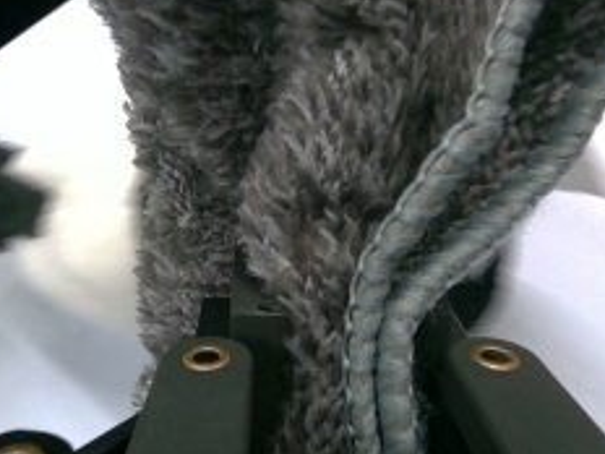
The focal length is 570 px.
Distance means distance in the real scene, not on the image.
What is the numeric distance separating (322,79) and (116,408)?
0.803 feet

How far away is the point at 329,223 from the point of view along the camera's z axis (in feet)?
0.269

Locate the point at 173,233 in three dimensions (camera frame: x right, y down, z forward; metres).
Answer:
(-0.028, 0.001, 0.120)

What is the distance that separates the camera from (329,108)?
8.0 cm

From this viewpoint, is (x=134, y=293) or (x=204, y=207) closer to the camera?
(x=204, y=207)

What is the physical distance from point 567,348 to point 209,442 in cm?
23.4

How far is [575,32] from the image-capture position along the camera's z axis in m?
0.074

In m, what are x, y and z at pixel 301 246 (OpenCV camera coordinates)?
(0.000, 0.003, 0.083)

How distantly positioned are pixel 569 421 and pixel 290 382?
3.7 centimetres

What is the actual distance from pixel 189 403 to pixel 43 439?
0.052ft

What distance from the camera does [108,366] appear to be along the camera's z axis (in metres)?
0.292

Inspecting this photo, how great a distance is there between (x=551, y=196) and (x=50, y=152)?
1.110 feet

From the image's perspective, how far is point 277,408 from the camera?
0.271 ft

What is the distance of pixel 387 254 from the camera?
0.246ft

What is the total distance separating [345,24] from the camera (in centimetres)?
7.9

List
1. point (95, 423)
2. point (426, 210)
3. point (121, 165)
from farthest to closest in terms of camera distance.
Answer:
1. point (121, 165)
2. point (95, 423)
3. point (426, 210)

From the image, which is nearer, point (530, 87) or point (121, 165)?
point (530, 87)

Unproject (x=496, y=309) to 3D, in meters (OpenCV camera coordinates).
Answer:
(0.091, 0.039, 0.271)

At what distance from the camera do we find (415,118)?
7.9 centimetres

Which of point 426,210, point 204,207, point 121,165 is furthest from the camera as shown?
point 121,165

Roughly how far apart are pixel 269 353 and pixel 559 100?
52 mm

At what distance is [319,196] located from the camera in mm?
82

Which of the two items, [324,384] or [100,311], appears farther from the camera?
[100,311]
